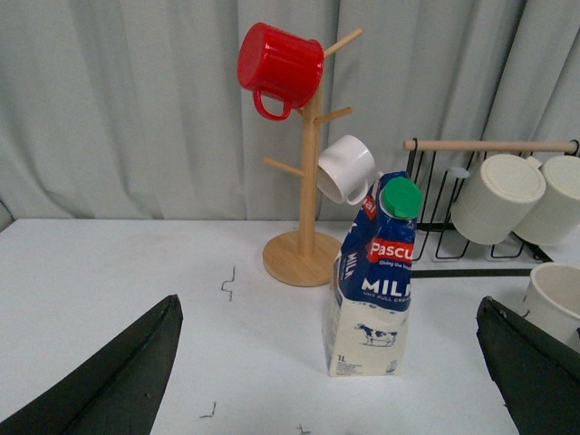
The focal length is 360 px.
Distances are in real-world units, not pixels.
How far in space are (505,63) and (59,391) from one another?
0.602 meters

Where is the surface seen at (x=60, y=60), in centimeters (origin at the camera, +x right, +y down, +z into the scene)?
(-29.4, -20.8, 45.8)

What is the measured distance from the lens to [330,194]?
516mm

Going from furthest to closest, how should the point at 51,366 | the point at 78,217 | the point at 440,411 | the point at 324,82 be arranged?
the point at 78,217, the point at 324,82, the point at 51,366, the point at 440,411

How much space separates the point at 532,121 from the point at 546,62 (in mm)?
86

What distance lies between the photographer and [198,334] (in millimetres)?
422

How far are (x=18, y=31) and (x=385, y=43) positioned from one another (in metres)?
0.455

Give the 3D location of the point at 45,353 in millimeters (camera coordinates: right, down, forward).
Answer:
(-271, 145, 397)

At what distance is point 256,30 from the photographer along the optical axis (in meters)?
0.358

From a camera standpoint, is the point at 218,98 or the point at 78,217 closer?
the point at 218,98

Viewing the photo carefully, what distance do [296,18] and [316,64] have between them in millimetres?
115

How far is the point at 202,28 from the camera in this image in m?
0.449

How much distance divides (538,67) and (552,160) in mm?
132

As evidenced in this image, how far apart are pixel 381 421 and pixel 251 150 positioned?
0.384 metres

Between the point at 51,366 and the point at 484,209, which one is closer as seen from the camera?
the point at 51,366

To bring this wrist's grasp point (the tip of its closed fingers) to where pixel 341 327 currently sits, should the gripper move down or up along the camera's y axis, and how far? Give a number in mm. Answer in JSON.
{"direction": "down", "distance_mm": 76}

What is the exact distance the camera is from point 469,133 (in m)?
0.547

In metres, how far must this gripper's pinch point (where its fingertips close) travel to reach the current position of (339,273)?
0.249

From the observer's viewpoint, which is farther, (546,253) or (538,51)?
(546,253)

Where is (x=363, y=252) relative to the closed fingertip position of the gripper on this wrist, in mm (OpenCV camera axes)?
(53, 3, 203)

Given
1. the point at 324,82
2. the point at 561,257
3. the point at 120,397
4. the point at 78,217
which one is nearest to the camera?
the point at 120,397

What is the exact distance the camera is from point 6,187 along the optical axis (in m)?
0.586

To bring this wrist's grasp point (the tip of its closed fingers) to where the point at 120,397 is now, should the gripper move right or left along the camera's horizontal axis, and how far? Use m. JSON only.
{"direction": "left", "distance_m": 0.042}

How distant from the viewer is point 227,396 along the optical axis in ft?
1.173

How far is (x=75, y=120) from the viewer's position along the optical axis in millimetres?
505

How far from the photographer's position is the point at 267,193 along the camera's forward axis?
1.945ft

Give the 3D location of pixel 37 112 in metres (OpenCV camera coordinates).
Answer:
(-0.359, -0.157, 0.509)
